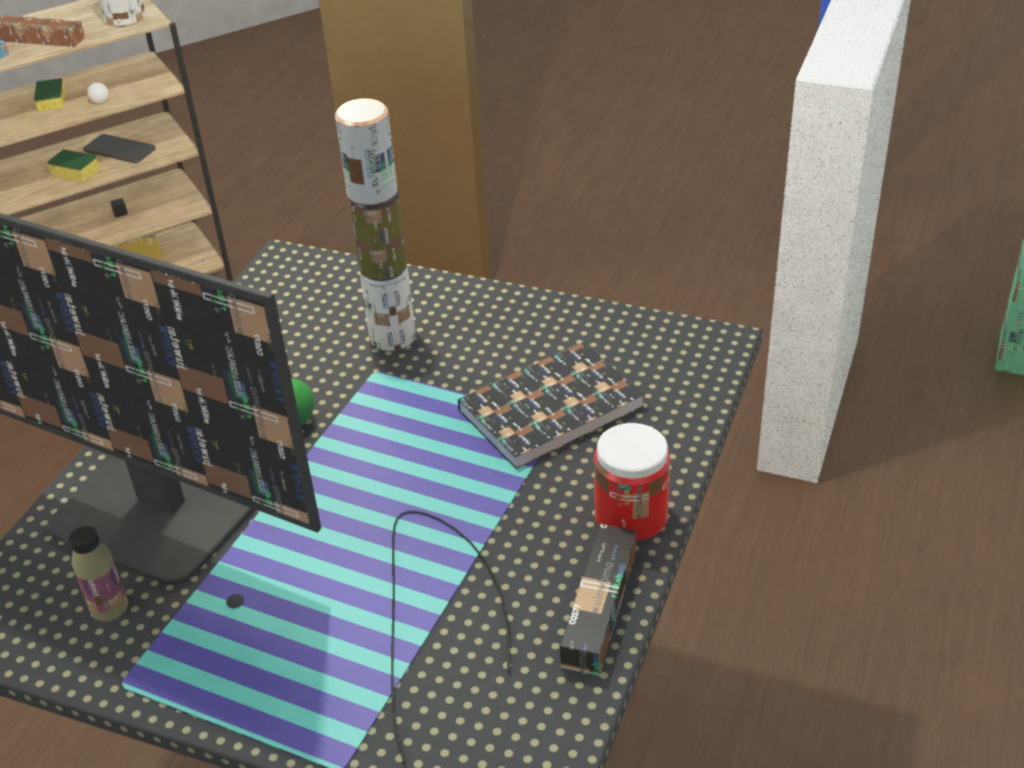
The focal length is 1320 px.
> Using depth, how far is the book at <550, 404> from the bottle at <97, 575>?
about 0.60 meters
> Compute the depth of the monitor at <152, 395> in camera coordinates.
about 1.46 meters
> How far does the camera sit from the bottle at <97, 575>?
about 1.46 meters
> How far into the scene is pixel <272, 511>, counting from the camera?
about 1.49 meters
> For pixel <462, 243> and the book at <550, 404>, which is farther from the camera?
pixel <462, 243>
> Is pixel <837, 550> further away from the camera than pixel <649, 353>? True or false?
true
